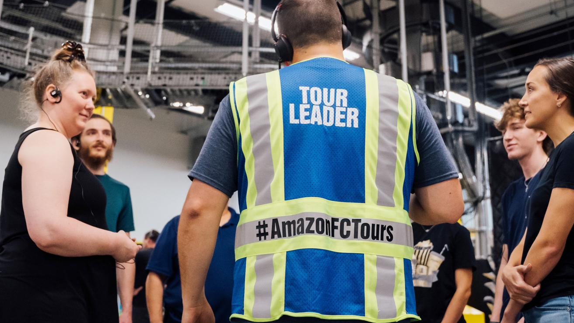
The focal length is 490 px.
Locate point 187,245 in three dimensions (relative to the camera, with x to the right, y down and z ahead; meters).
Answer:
(-0.23, 0.20, 1.15)

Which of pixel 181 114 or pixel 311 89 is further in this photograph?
pixel 181 114

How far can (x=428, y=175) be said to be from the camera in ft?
4.04

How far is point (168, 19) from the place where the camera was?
8.73 meters

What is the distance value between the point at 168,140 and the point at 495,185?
752 centimetres

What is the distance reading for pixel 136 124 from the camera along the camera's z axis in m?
10.3

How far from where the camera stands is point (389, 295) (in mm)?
1062

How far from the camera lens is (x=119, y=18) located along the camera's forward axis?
238 inches

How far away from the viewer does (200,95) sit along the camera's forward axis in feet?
18.7

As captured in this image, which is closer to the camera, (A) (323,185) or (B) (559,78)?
(A) (323,185)

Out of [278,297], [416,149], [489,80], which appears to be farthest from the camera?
[489,80]

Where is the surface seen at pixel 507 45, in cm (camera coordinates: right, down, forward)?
(410, -216, 903)

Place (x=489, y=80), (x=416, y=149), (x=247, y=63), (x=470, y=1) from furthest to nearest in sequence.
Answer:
(x=489, y=80) → (x=470, y=1) → (x=247, y=63) → (x=416, y=149)

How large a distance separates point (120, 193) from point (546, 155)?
219 cm

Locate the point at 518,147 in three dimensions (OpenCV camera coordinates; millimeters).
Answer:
(1143, -70, 2384)

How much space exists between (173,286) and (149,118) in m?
8.66

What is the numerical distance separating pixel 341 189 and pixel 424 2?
6076 mm

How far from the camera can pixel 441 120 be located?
6.49 metres

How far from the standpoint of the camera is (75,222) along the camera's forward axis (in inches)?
55.7

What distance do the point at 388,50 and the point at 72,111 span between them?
5.48 m

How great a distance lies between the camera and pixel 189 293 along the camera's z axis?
3.88 ft

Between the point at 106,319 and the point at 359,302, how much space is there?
89cm

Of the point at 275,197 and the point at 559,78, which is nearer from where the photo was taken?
the point at 275,197
